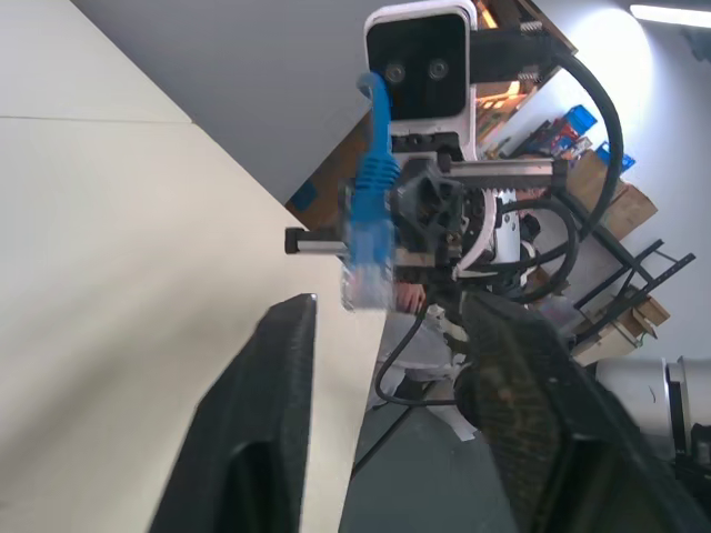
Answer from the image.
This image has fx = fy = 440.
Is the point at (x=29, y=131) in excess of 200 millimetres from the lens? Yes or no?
Yes
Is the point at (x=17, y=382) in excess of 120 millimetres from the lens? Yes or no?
Yes
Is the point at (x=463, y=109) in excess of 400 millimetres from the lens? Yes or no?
No
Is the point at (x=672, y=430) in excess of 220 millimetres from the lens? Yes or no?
Yes
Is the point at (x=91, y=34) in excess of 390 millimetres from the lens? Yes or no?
Yes
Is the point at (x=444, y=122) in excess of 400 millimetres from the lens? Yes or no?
No
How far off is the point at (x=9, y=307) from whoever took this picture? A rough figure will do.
About 262 millimetres from the camera.
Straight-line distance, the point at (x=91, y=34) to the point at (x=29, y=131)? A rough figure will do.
About 381 millimetres.
